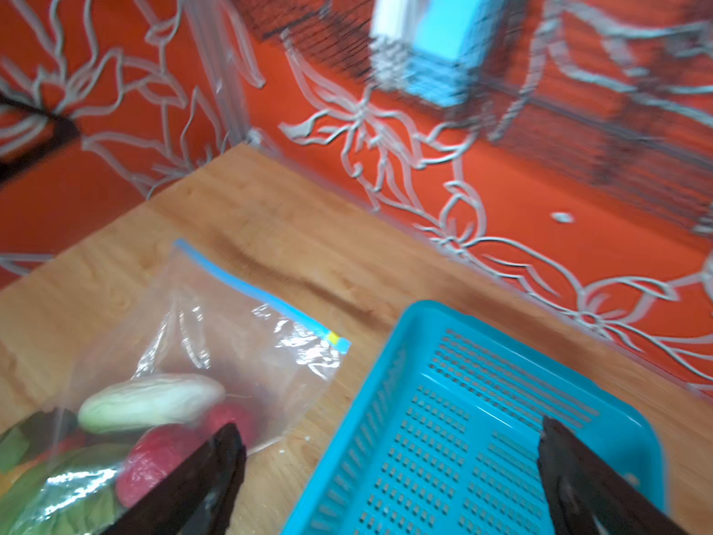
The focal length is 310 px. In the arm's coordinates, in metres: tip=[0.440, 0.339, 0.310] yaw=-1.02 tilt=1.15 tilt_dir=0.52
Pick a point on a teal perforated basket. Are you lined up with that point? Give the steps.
Teal perforated basket: pixel (427, 472)
Spot straight below the gripper: (369, 499)
Error right in the image: about 0.063 m
Error up in the image: about 0.022 m
Image right, in the arm's axes = (cos(yaw), sin(yaw)) = (cos(-1.02), sin(-1.02)) = (0.523, -0.852)
Image up, in the arm's axes = (-sin(yaw), cos(yaw)) = (0.852, 0.523)
Move = error right * image right + error up * image up = 0.063 * (0.523, -0.852) + 0.022 * (0.852, 0.523) = (0.052, -0.042) m
New position = tip + move = (0.440, 0.339) + (0.052, -0.042) = (0.492, 0.297) m
Length of the move = sqrt(0.052^2 + (-0.042)^2) = 0.067 m
Lined up (within 0.02 m)? 0.067 >= 0.02, so no
